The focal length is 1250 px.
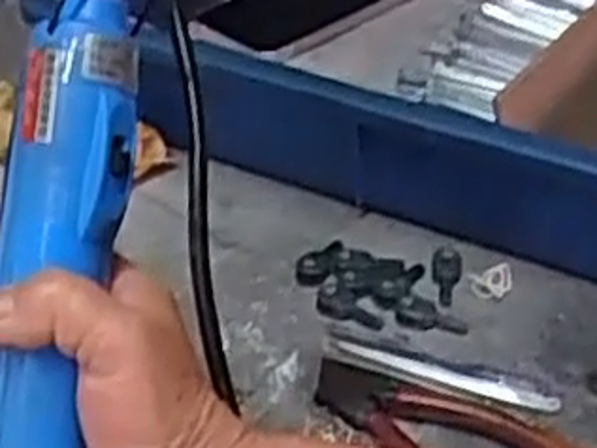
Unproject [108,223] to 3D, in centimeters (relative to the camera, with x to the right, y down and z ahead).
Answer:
(-5.9, 0.0, 39.5)

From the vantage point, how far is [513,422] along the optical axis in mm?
509

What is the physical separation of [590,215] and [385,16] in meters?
0.262

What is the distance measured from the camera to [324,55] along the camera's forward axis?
29.32 inches

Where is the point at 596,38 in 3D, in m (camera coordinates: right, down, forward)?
(0.148, -0.092, 0.615)

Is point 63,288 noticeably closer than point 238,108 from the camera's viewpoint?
Yes

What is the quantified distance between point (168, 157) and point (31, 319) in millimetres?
308

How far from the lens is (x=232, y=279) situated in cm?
60.8

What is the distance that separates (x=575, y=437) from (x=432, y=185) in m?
0.148

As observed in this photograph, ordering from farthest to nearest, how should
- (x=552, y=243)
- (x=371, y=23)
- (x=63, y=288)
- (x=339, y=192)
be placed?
(x=371, y=23) → (x=339, y=192) → (x=552, y=243) → (x=63, y=288)

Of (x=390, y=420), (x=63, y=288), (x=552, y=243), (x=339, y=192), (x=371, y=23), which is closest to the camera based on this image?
(x=63, y=288)

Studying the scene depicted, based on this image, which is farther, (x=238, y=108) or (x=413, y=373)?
(x=238, y=108)

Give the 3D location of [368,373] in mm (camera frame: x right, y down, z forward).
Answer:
(30, 64, 533)

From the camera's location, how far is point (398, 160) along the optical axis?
1.940 feet

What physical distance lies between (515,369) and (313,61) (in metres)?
0.274

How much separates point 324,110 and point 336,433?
6.42 inches

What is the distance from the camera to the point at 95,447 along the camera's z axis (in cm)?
38.0

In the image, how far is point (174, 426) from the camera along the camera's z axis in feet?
1.235

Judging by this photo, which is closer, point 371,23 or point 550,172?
point 550,172

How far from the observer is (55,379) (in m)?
0.382

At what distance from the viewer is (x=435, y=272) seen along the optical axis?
1.916ft

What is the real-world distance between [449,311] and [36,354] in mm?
236

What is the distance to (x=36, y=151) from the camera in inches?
15.47
